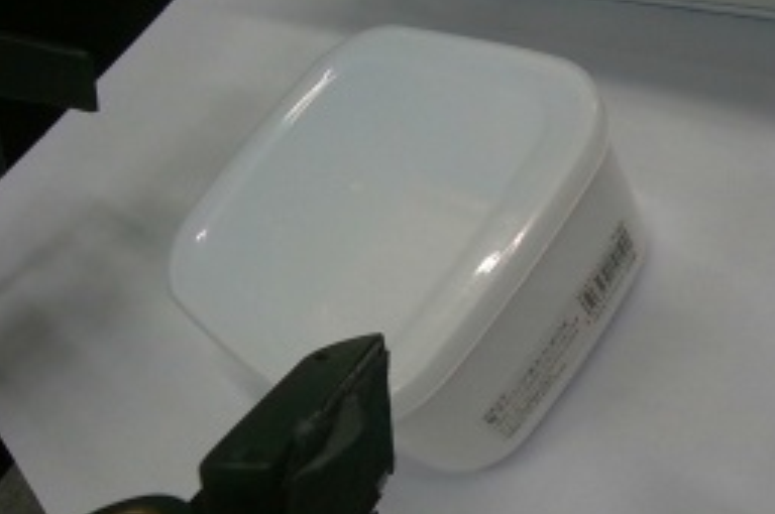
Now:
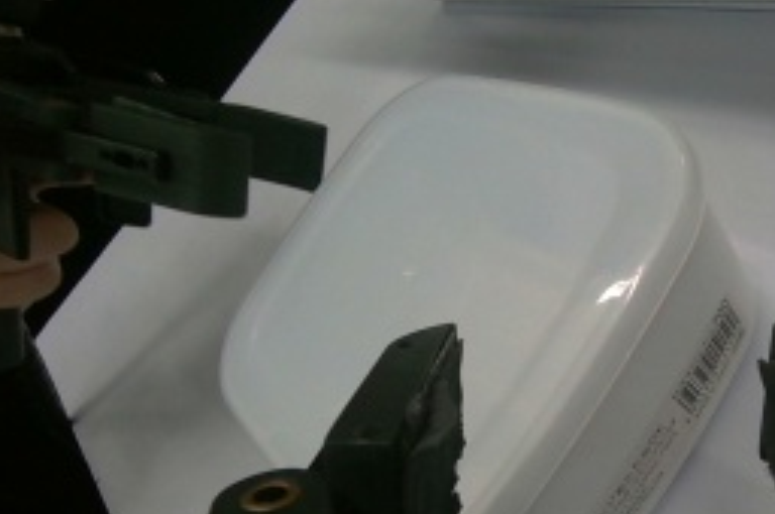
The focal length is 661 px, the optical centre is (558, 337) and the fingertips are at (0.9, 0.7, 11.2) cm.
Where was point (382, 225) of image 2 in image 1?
[327, 150]
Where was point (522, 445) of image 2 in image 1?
[440, 334]
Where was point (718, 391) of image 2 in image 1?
[615, 299]
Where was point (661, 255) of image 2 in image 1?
[568, 181]
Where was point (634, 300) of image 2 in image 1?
[539, 220]
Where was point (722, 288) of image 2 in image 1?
[619, 213]
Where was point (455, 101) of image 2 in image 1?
[395, 50]
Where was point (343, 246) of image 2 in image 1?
[289, 166]
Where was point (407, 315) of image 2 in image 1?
[349, 222]
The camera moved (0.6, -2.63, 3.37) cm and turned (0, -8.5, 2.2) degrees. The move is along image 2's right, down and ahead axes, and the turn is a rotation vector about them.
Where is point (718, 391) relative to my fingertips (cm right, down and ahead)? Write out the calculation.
Match in image 1: (615, 299)
Lens distortion: small
With the camera's turn undone = (615, 299) rotated by (0, 8.5, -2.2) degrees = (714, 294)
Parallax in y = 294 − 391 = -97 px
Pixels from centre = 294 − 337 = -43 px
Depth = (focal length × move down − pixels from centre × move ahead) ÷ parallax = (661 × (-2.63) − (-43) × 3.37) ÷ (-97) = (-1738.43 − (-144.91)) ÷ (-97) = -1593.52 ÷ (-97) = 16.4 cm
Right of the camera = (x − centre x) × depth ÷ focal length = (718 − 558) × 16.4 ÷ 661 = 4.0 cm
Down from the camera = (y − centre y) × depth ÷ focal length = (391 − 337) × 16.4 ÷ 661 = 1.3 cm
From the fingertips = (right, down, depth) − fingertips = (4.0, 1.3, 16.4) − (0.9, 0.7, 11.2) = (3.1, 0.6, 5.2) cm
Between the fingers? no
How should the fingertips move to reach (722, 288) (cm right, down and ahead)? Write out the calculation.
Match in image 1: (619, 213)
Lens distortion: small
With the camera's turn undone = (619, 213) rotated by (0, 8.5, -2.2) degrees = (715, 206)
Parallax in y = 206 − 288 = -82 px
Pixels from centre = 206 − 337 = -131 px
Depth = (focal length × move down − pixels from centre × move ahead) ÷ parallax = (661 × (-2.63) − (-131) × 3.37) ÷ (-82) = (-1738.43 − (-441.47)) ÷ (-82) = -1296.96 ÷ (-82) = 15.8 cm
Right of the camera = (x − centre x) × depth ÷ focal length = (722 − 558) × 15.8 ÷ 661 = 3.9 cm
Down from the camera = (y − centre y) × depth ÷ focal length = (288 − 337) × 15.8 ÷ 661 = -1.2 cm
From the fingertips = (right, down, depth) − fingertips = (3.9, -1.2, 15.8) − (0.9, 0.7, 11.2) = (3.0, -1.9, 4.6) cm
Between the fingers? no
